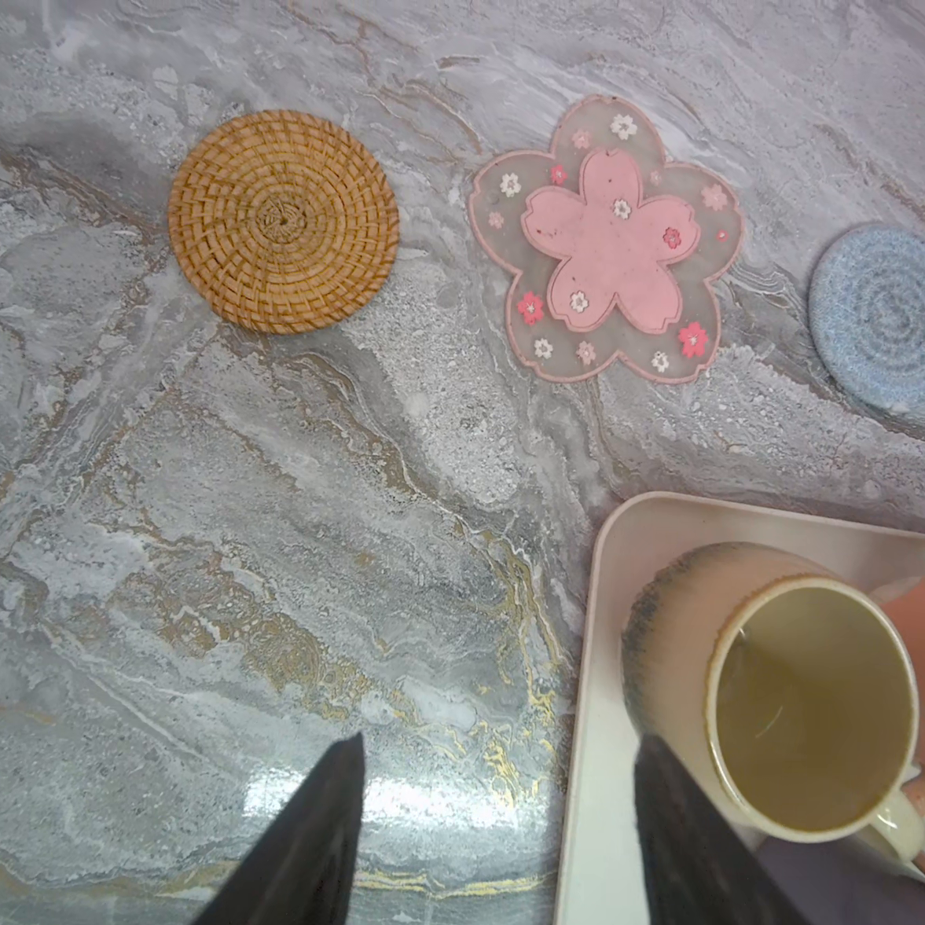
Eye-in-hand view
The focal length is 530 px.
| hand-frame displacement to the flower coaster at (612, 230) (inches; count left and down and forward as positive) | -2.6, -2.5, 9.9 |
| end effector tip to the blue-grey knitted coaster at (890, 312) distance (inches) | 13.3 |
| nearest to gripper (the woven rattan coaster at (282, 201) | the beige-yellow mug at (765, 659)) | beige-yellow mug |
